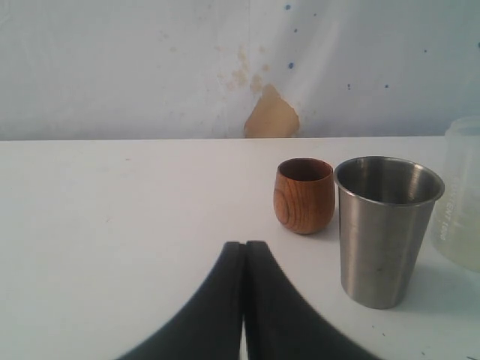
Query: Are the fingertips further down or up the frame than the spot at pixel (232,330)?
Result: Up.
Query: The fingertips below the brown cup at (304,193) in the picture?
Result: Yes.
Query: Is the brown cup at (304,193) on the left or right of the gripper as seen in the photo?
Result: Right.
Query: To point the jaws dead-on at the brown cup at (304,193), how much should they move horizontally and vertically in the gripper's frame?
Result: Right by 7.0 centimeters, down by 10.1 centimeters.
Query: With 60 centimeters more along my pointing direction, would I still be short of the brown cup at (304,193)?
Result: No.
